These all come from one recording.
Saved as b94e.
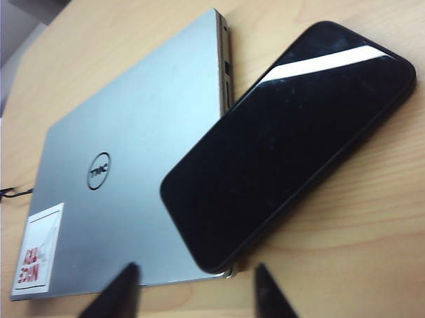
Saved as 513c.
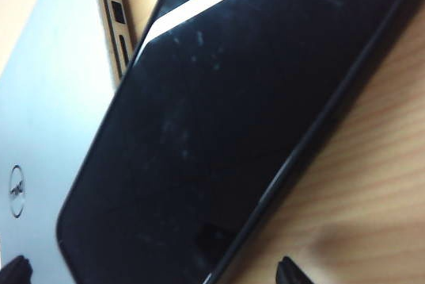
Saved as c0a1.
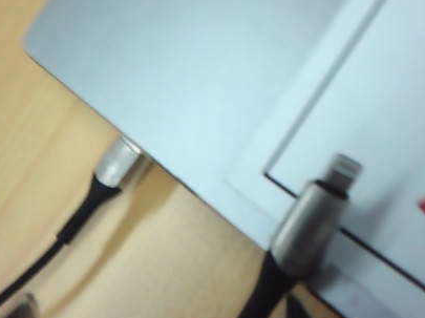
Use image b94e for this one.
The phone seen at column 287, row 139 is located 11.2 centimeters from the end effector's fingertips.
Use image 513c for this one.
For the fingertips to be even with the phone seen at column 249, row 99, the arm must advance 3.3 centimeters.
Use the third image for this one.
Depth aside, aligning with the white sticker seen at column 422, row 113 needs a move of 5.7 centimeters right and 3.1 centimeters up.
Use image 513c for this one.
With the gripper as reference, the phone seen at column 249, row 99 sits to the right.
